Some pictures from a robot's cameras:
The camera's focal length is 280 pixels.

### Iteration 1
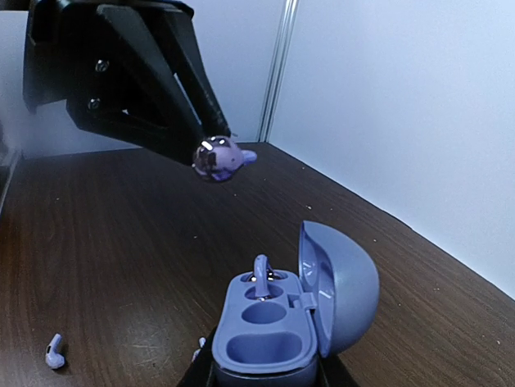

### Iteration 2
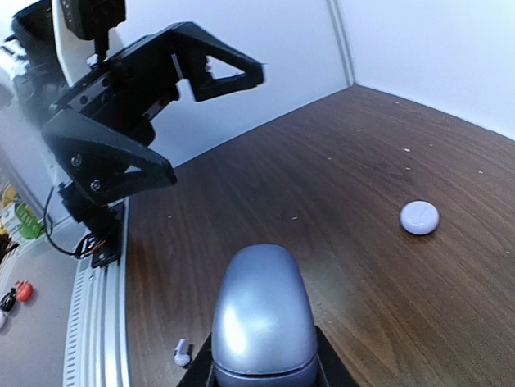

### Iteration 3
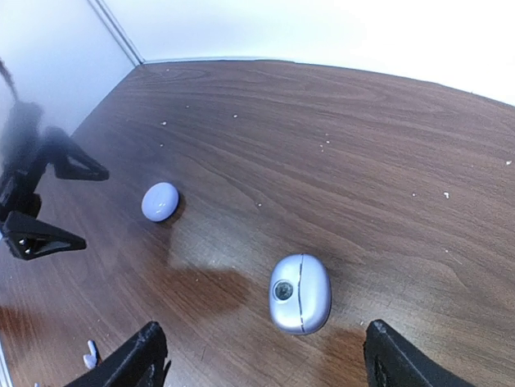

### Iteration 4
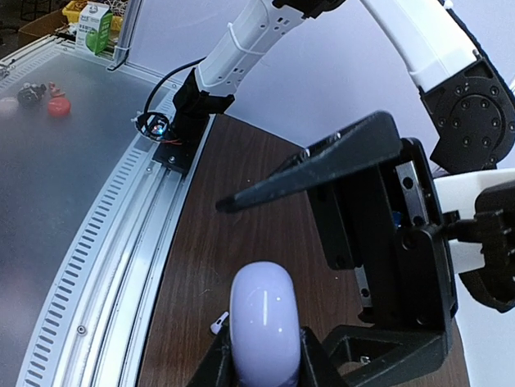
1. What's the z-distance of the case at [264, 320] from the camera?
0.07 m
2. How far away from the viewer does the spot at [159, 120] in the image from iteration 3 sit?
0.44 m
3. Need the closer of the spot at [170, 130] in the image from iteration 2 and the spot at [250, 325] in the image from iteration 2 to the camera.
The spot at [250, 325] in the image from iteration 2
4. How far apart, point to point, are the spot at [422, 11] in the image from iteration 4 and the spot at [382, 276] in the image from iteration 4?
0.18 m
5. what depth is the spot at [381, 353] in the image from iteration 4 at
0.11 m
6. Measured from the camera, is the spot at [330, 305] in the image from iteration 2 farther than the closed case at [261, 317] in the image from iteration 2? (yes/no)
Yes
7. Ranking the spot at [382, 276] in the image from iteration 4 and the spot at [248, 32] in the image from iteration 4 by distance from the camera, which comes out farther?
The spot at [248, 32] in the image from iteration 4
